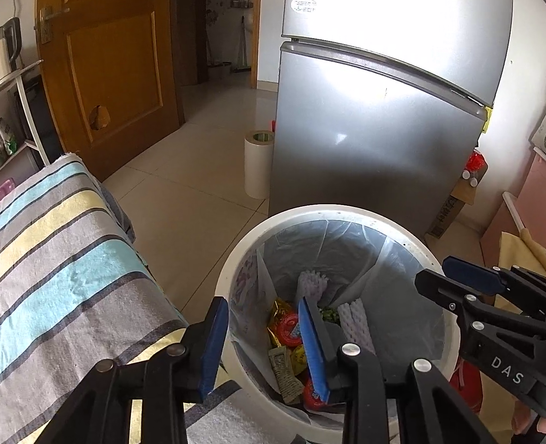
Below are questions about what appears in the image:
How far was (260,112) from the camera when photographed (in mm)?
1704

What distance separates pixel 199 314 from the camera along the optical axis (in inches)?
24.89

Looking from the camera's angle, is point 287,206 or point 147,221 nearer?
point 287,206

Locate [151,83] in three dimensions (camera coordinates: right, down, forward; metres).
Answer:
(-0.659, -0.777, 1.072)

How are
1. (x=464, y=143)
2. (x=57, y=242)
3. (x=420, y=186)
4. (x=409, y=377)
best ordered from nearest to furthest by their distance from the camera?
(x=409, y=377) → (x=57, y=242) → (x=464, y=143) → (x=420, y=186)

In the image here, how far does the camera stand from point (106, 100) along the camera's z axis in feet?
2.841

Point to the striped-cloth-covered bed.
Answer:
(49,260)

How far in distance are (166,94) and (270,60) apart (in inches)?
48.19

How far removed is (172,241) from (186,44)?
7.767ft

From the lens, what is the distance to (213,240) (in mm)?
824

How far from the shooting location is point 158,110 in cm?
121.0

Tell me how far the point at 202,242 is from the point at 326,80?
63.0 centimetres

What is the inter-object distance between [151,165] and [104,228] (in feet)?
3.596

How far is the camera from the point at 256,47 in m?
1.903

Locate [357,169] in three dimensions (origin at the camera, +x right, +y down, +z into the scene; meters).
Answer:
(0.205, -0.129, 0.560)

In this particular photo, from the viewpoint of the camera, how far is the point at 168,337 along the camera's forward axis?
125 millimetres

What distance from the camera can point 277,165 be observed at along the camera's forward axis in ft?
2.216

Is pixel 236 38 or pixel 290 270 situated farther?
pixel 236 38
